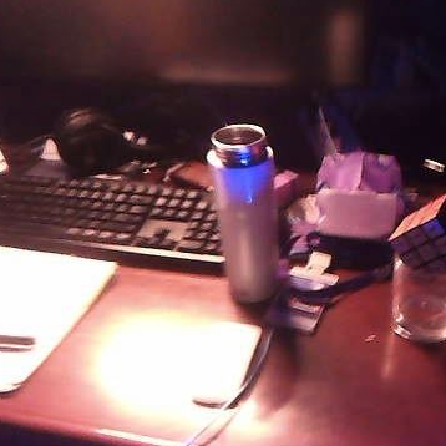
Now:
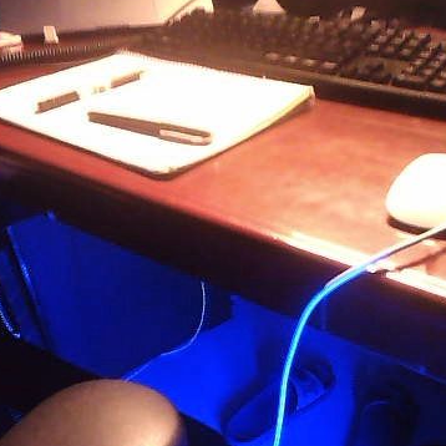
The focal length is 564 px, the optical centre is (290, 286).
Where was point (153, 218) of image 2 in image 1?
[9, 433]
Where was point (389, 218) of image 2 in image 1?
[193, 398]
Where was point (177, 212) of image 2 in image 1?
[29, 428]
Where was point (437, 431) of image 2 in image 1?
out of view
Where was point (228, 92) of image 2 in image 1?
[42, 278]
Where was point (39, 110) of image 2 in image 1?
out of view
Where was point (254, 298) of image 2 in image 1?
out of view
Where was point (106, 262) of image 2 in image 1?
out of view
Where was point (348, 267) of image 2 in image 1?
out of view
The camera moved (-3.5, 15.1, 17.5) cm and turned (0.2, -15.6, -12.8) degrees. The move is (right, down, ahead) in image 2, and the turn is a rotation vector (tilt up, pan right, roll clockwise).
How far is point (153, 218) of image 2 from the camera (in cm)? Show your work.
In image 1: (9, 433)
Lens distortion: small
Corrected for the turn = (9, 433) rotated by (-0.2, 15.6, 12.8) degrees = (158, 377)
Parallax in y = 377 - 218 = 159 px
Pixels from centre = 377 - 286 = 91 px
Depth = (focal length × move down - pixels from centre × move ahead) / parallax = (564 × 15.1 - 91 × 17.5) / 159 = (8516.4 - 1592.5) / 159 = 6923.9 / 159 = 43.5 cm
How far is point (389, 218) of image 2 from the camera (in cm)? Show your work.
In image 1: (193, 398)
Lens distortion: small
Corrected for the turn = (193, 398) rotated by (-0.2, 15.6, 12.8) degrees = (324, 391)
Parallax in y = 391 - 218 = 173 px
Pixels from centre = 391 - 286 = 105 px
Depth = (focal length × move down - pixels from centre × move ahead) / parallax = (564 × 15.1 - 105 × 17.5) / 173 = (8516.4 - 1837.5) / 173 = 6678.9 / 173 = 38.6 cm
